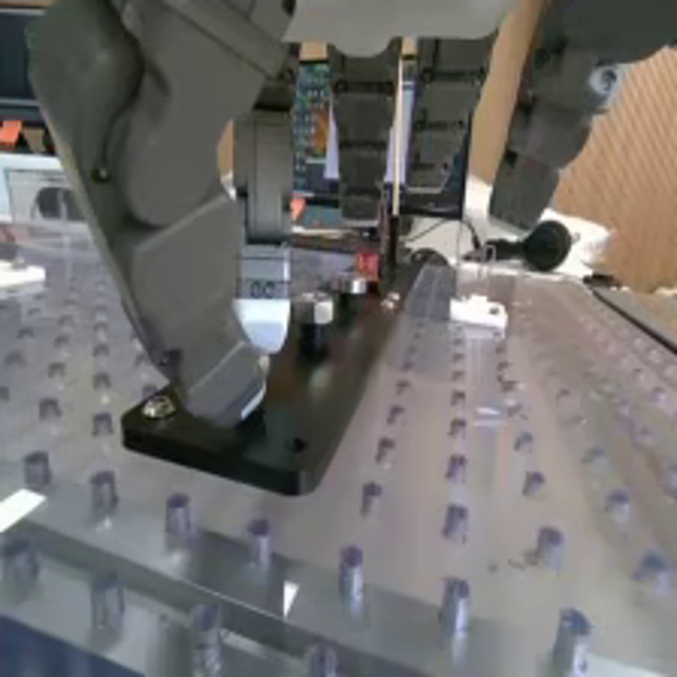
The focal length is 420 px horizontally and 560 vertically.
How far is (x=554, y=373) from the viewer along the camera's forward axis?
0.221 meters

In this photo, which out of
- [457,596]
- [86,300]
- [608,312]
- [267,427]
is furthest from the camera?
[608,312]

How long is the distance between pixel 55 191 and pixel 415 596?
0.498m

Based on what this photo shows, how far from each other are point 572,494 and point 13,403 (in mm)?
198

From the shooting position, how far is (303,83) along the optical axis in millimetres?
1232

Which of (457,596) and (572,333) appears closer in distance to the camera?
(457,596)

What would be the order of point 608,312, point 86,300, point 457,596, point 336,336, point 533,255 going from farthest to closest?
point 533,255, point 608,312, point 86,300, point 336,336, point 457,596

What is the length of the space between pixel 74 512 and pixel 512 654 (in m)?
0.109

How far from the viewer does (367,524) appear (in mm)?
112

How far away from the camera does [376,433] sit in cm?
15.3

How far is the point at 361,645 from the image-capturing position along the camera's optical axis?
0.082 metres

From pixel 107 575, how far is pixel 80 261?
1.187 feet

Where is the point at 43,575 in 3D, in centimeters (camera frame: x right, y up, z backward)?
(-6.6, -4.0, -9.1)

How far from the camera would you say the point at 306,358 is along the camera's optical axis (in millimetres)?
194

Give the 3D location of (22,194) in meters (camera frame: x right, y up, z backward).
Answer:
(-0.324, 0.109, -0.416)

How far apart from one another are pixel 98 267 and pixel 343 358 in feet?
0.938

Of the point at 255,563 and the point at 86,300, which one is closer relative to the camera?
the point at 255,563

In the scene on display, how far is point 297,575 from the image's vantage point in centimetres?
9.6

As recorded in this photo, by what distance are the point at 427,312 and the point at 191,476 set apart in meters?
0.219

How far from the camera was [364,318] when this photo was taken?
0.840 ft

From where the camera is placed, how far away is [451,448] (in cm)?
14.8

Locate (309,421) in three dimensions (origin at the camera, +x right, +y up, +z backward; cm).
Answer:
(-1.1, -2.2, -14.3)

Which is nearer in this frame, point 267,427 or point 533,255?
point 267,427
